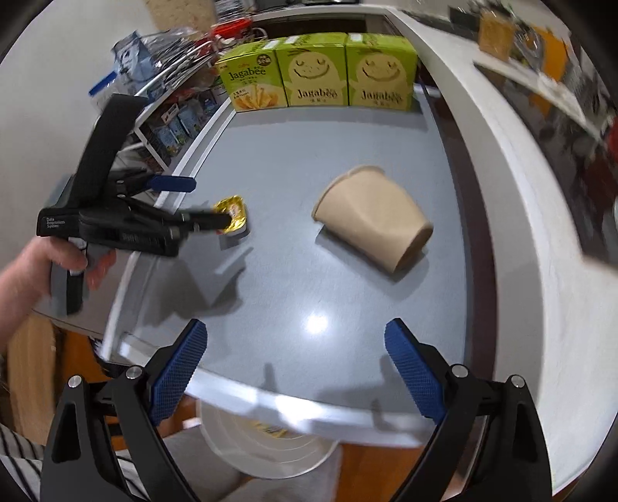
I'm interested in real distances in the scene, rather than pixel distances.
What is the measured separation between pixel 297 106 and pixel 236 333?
361 mm

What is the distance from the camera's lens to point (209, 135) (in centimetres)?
33.6

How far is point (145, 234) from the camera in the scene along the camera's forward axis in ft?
0.448

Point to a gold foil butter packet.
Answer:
(232, 209)

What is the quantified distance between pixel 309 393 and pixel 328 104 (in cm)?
39.9

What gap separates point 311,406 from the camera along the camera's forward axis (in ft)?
0.550

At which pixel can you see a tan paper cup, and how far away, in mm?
(372, 221), 179 mm

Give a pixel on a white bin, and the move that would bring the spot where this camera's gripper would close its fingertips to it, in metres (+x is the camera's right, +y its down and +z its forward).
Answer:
(270, 444), offset (-0.064, 0.384, 0.292)

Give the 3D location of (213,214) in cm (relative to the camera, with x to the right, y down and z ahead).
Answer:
(-7.0, -3.9, 18.8)

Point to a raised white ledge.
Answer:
[513, 201]

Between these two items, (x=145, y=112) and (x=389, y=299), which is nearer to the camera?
(x=389, y=299)

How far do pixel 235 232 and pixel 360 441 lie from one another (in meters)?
0.232

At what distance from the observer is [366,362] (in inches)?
6.98

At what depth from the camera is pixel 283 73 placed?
28.7cm

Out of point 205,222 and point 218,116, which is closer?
point 205,222

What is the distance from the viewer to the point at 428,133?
274 mm

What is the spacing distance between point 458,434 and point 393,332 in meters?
0.066

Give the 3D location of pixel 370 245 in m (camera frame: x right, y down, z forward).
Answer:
(0.058, -0.012, 0.185)

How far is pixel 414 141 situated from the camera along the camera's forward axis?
270mm

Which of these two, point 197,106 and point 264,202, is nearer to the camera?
point 264,202

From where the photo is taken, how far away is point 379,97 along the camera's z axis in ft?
0.954
